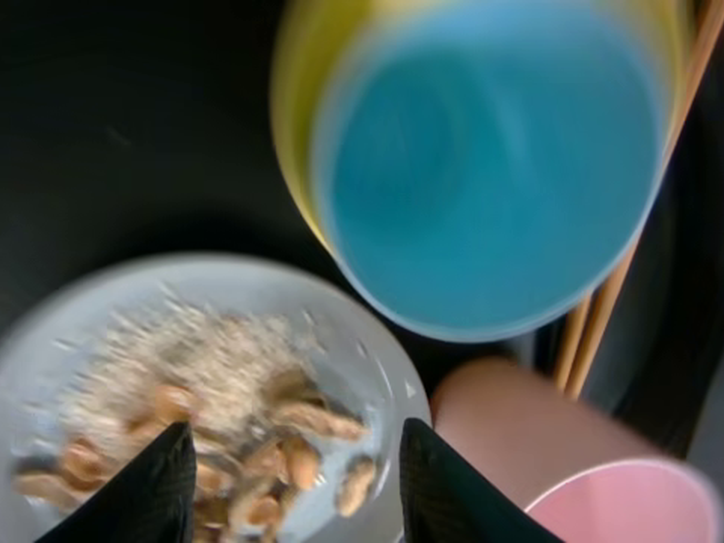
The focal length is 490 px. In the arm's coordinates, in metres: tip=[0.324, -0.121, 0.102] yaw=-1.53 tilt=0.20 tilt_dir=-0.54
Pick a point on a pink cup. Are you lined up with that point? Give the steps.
Pink cup: pixel (579, 472)
Spot straight below the gripper: (272, 287)
Error right in the image ≈ 0.086 m
Error up in the image ≈ -0.036 m
Image right, in the arm's axes = (cos(yaw), sin(yaw)) = (cos(-1.53), sin(-1.53)) = (0.041, -0.999)
Image up, in the arm's axes = (-sin(yaw), cos(yaw)) = (0.999, 0.041)
Move = error right * image right + error up * image up = 0.086 * (0.041, -0.999) + (-0.036) * (0.999, 0.041) = (-0.032, -0.087) m
Goal = tip + move = (0.324, -0.121) + (-0.032, -0.087) = (0.292, -0.208) m
Length of the move = sqrt((-0.032)^2 + (-0.087)^2) = 0.093 m
Lined up (within 0.02 m)? 0.093 >= 0.02, so no
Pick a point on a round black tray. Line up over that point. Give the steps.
Round black tray: pixel (47, 148)
Spot straight below the gripper: (272, 287)
Error right in the image ≈ -0.080 m
Error up in the image ≈ 0.051 m
Image right, in the arm's axes = (cos(yaw), sin(yaw)) = (cos(-1.53), sin(-1.53)) = (0.041, -0.999)
Image up, in the arm's axes = (-sin(yaw), cos(yaw)) = (0.999, 0.041)
Move = error right * image right + error up * image up = -0.080 * (0.041, -0.999) + 0.051 * (0.999, 0.041) = (0.048, 0.082) m
Goal = tip + move = (0.324, -0.121) + (0.048, 0.082) = (0.372, -0.039) m
Length of the move = sqrt(0.048^2 + 0.082^2) = 0.095 m
Lined up before moving (within 0.02 m)? 0.095 >= 0.02, so no
